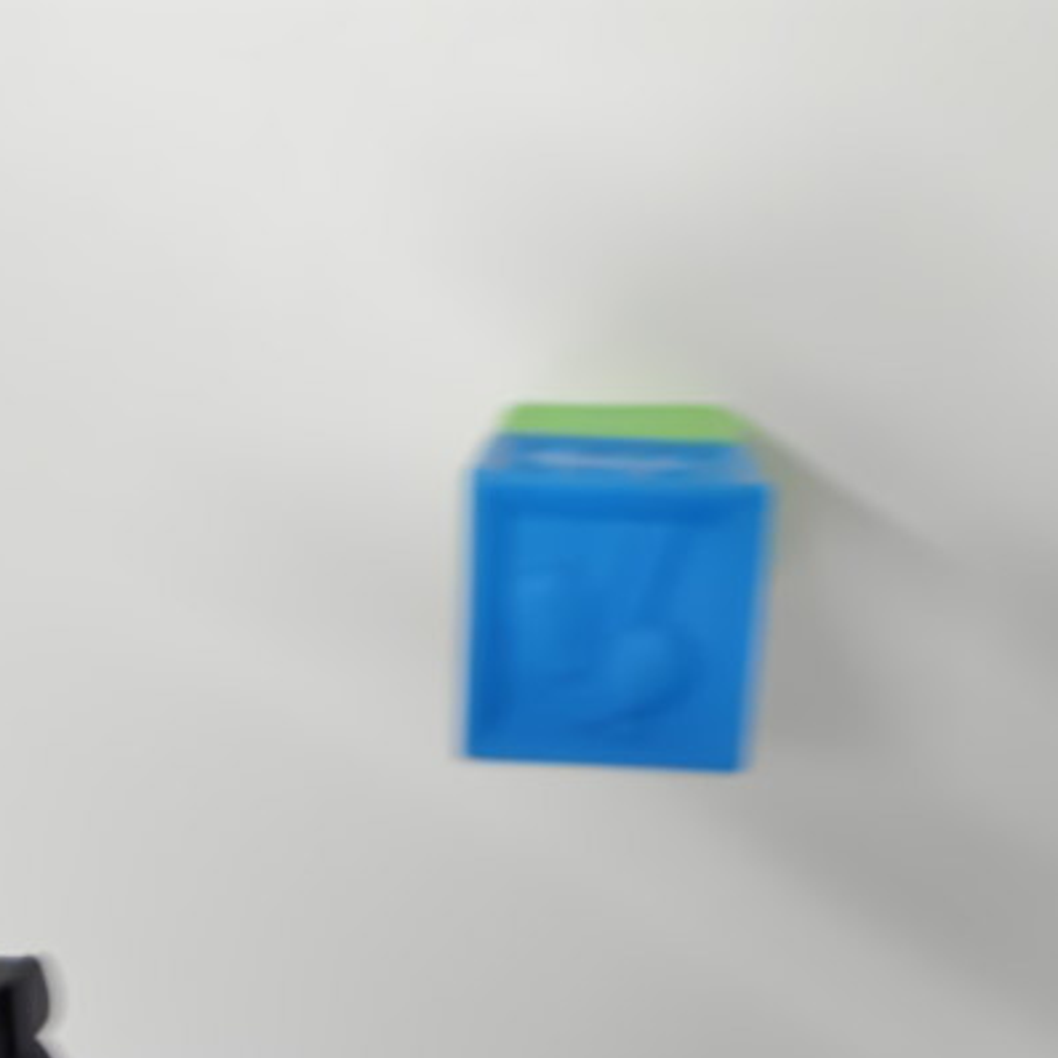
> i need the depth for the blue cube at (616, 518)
~9.2 in
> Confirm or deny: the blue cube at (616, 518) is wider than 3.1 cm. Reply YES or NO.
YES
